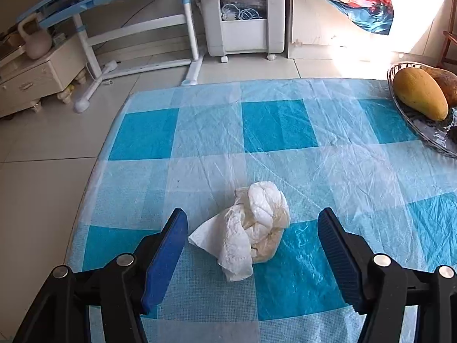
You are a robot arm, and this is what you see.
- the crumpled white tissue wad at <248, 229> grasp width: 0.04 meters
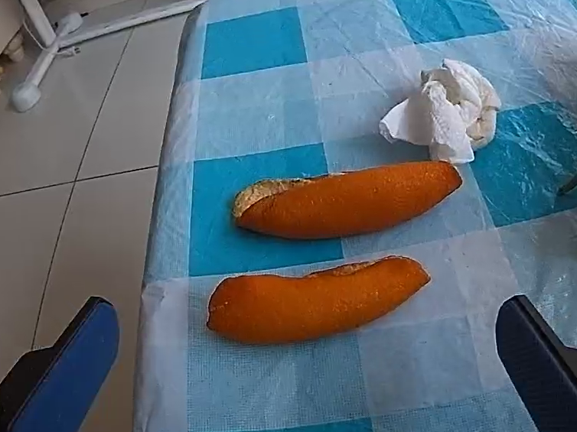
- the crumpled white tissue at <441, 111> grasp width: 0.03 meters
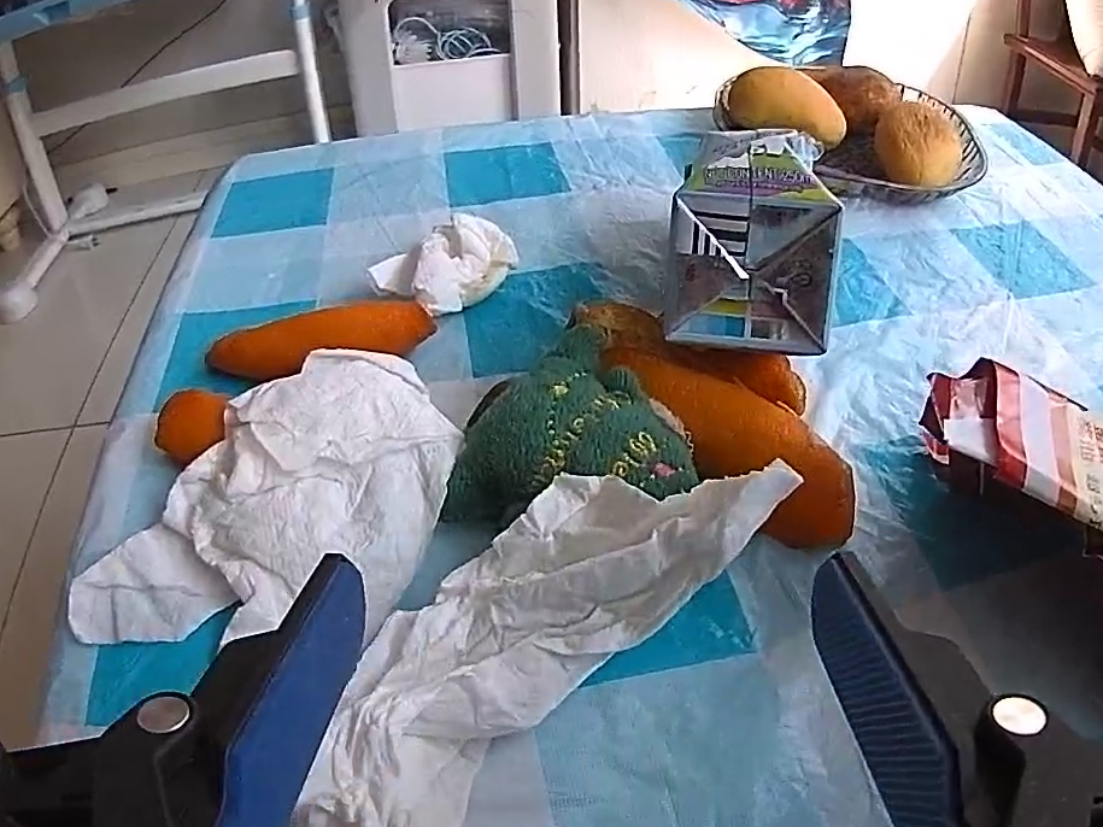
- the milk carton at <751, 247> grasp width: 0.05 meters
